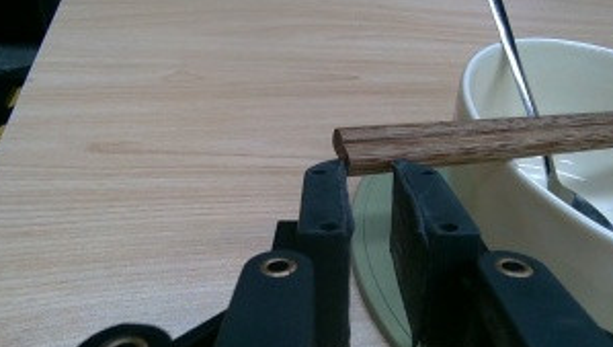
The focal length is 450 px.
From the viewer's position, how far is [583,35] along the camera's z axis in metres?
0.366

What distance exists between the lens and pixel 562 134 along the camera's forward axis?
0.117 metres

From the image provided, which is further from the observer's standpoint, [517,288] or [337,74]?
[337,74]

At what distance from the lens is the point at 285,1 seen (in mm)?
332

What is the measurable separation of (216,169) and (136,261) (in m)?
0.055

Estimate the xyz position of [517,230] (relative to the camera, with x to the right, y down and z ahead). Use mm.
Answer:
(61, 17, 125)

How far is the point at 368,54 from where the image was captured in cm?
29.3

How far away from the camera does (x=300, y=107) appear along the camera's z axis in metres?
0.241

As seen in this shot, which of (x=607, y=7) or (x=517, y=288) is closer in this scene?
(x=517, y=288)

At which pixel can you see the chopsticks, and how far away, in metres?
(546, 136), 0.114 metres

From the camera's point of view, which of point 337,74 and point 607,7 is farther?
point 607,7

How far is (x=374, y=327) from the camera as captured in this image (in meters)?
0.155

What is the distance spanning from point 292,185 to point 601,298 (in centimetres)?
12.4

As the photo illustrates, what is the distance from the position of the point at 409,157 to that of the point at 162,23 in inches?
9.07

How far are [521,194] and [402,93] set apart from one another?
15.8 cm

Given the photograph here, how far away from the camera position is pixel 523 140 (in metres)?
0.111

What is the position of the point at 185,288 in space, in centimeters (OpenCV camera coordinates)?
(-4.2, 4.0, 15.7)

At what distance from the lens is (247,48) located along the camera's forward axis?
27.7cm
